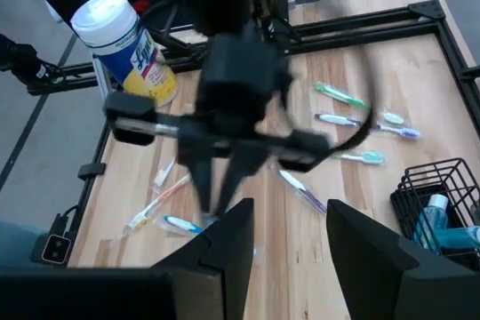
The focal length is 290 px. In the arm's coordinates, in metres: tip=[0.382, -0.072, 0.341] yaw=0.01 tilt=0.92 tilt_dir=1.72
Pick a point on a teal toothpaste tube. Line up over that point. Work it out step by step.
Teal toothpaste tube: at (470, 236)
Where the gripper would land: (316, 301)
Error right in the picture: about 0.183 m
Error up in the picture: about 0.055 m
Picture right, in the arm's axes = (cos(yaw), sin(yaw)) = (cos(0.01), sin(0.01)) = (1.000, 0.010)
Picture up, in the arm's axes = (-sin(yaw), cos(yaw)) = (-0.010, 1.000)
Move = error right * picture right + error up * picture up = 0.183 * (1.000, 0.010) + 0.055 * (-0.010, 1.000) = (0.182, 0.057) m
Goal = tip + move = (0.382, -0.072) + (0.182, 0.057) = (0.564, -0.015) m
Length of the move = sqrt(0.182^2 + 0.057^2) = 0.191 m
Lined up already (within 0.02 m)? 0.191 >= 0.02, so no
